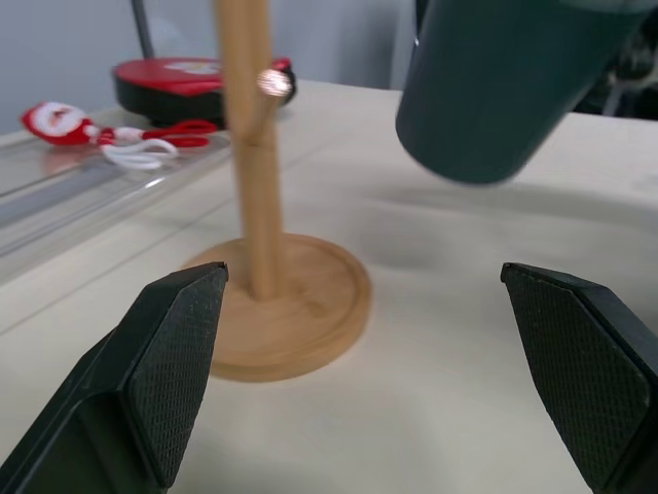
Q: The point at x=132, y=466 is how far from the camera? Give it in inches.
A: 2.4
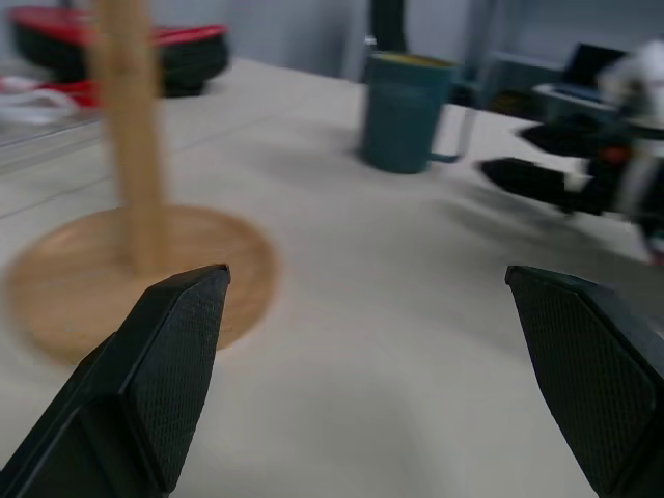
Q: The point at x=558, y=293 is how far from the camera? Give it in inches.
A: 3.1
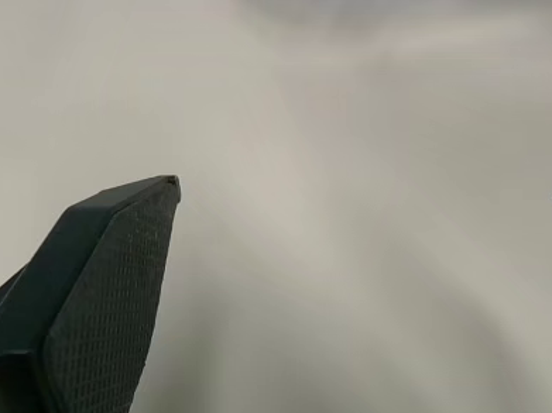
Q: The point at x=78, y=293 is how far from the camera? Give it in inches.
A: 2.6
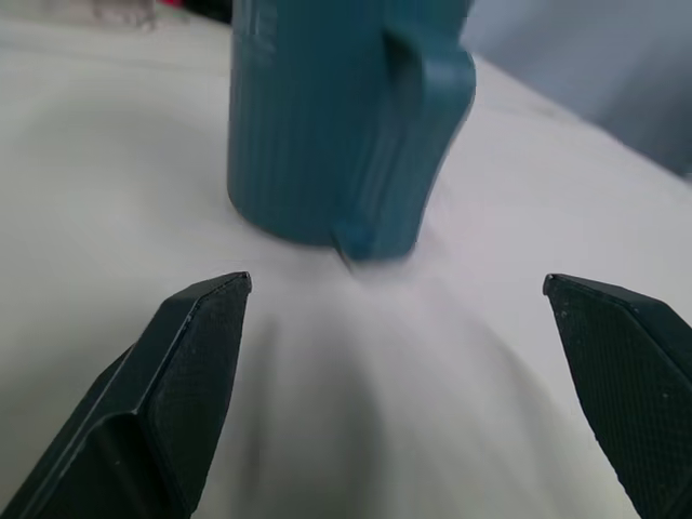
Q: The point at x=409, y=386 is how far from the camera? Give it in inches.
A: 4.9
